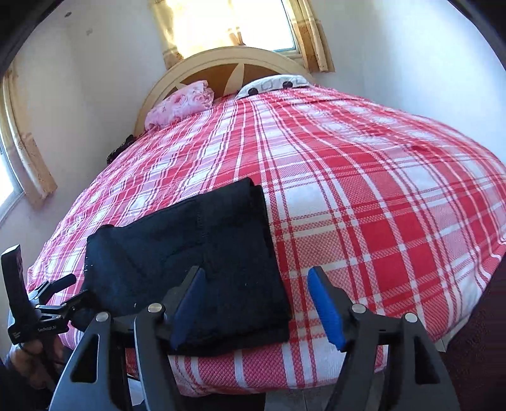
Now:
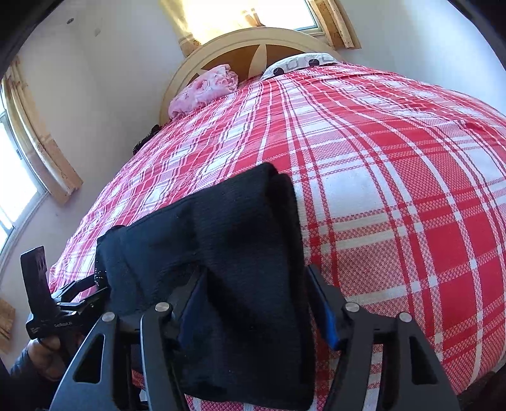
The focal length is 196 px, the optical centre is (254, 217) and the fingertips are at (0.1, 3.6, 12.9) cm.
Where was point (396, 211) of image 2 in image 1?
[337, 212]
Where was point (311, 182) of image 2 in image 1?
[276, 193]
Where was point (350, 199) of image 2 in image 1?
[305, 204]
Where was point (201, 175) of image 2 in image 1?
[184, 187]
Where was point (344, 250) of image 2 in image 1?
[300, 238]
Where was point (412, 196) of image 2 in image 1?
[350, 202]
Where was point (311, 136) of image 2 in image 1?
[278, 159]
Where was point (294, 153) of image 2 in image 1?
[264, 171]
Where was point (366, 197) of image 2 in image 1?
[316, 203]
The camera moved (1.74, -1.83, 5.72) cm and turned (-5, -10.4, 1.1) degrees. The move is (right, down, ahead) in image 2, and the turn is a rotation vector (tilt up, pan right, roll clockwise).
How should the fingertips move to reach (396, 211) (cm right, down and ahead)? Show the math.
Match in image 1: (337, 212)
Lens distortion: large, but it mostly cancels out here
Without the rotation = (337, 212) rotated by (5, 10.4, -1.1) degrees = (383, 191)
Shift in y = 191 - 211 = -20 px
Pixels from centre = 191 - 217 = -26 px
Depth = (focal length * move down - pixels from centre * move ahead) / shift = (196 * (-1.83) - (-26) * 5.72) / (-20) = (-358.68 - (-148.72)) / (-20) = -209.96 / (-20) = 10.5 cm
Right of the camera: about 9.4 cm
Down from the camera: about -0.4 cm
From the fingertips = (right, down, depth) - fingertips = (9.4, -0.4, 10.5) - (0.1, 3.6, 12.9) = (9.3, -4.0, -2.4) cm
If I closed now, would that point be between the fingertips? no
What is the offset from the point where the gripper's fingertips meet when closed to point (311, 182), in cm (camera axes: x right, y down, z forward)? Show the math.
Match in image 1: (276, 193)
Lens distortion: small
Without the rotation = (276, 193) rotated by (5, 10.4, -1.1) degrees = (313, 173)
Shift in y = 173 - 182 = -9 px, too small to triangulate
Depth by eye: about 16.0 cm
Right of the camera: about 4.8 cm
Down from the camera: about -3.0 cm
From the fingertips = (right, down, depth) - fingertips = (4.8, -3.0, 16.0) - (0.1, 3.6, 12.9) = (4.7, -6.6, 3.1) cm
If I closed now, would that point be between the fingertips? no
